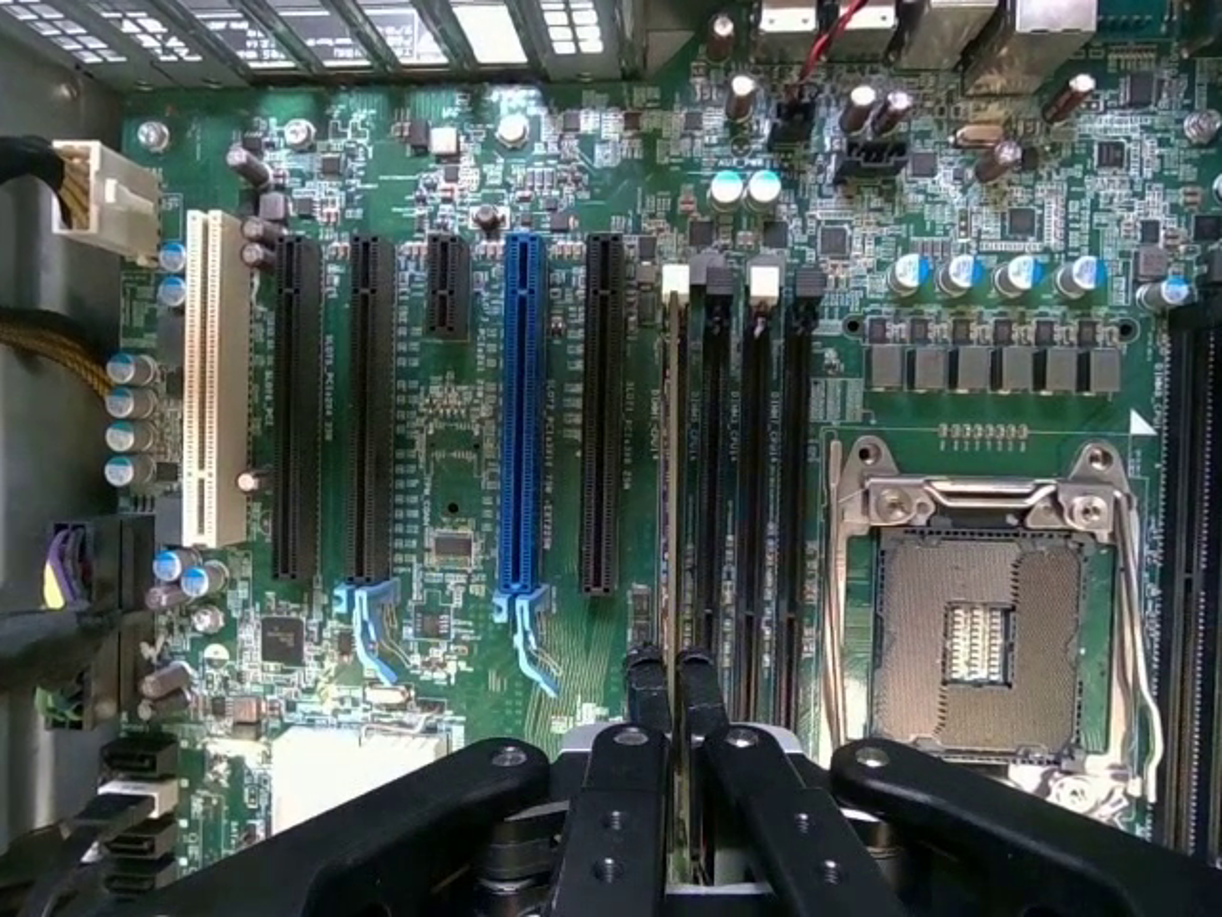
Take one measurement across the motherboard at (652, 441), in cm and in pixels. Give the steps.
Real size ≈ 27.3 cm
Opposite edges: (113, 462), (1170, 422)
Size in pixels = √((1170 − 113)² + (462 − 422)²) = 1058 px
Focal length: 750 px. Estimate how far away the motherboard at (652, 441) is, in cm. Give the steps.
Depth = focal length × real size / size in pixels = 750 × 27.3 / 1058 = 19.4 cm
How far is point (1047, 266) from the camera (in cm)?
18.7
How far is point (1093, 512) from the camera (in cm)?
18.2
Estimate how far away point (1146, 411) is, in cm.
18.5
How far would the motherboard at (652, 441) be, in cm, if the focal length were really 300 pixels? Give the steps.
Depth = focal length × real size / size in pixels = 300 × 27.3 / 1058 = 7.7 cm
